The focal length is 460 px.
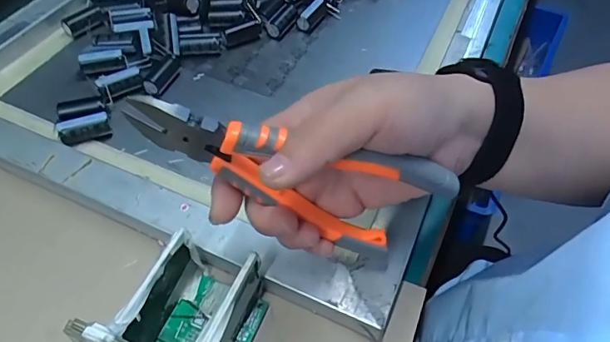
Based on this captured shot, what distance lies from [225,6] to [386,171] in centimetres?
32.7

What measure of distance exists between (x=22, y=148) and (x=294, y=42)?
25.5 cm

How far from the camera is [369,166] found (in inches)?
8.48

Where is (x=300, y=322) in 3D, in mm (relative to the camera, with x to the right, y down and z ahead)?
(-3, 94, 287)

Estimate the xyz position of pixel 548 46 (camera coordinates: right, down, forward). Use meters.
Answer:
(0.822, -0.422, 1.570)

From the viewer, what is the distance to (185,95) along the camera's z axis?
1.339ft

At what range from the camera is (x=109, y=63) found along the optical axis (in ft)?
1.353

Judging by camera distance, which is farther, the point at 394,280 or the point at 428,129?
the point at 394,280

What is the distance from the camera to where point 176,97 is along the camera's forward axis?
406 millimetres

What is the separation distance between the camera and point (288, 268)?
0.286 metres

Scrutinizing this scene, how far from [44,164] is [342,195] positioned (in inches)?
8.66

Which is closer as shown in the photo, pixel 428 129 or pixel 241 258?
pixel 428 129

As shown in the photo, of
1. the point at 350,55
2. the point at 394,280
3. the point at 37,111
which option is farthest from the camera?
the point at 350,55

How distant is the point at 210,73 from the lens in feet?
1.400

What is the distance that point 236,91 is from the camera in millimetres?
405

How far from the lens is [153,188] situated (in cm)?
32.1

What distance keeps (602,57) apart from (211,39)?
2071 millimetres

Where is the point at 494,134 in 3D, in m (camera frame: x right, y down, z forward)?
(0.100, -0.019, 0.246)

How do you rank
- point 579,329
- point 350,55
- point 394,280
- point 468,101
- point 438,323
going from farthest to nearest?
point 350,55, point 438,323, point 394,280, point 468,101, point 579,329

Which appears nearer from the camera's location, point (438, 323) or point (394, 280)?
point (394, 280)

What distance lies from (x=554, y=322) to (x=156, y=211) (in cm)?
23.6

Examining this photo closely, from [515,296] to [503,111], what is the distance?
96 millimetres

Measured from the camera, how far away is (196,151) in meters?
0.217
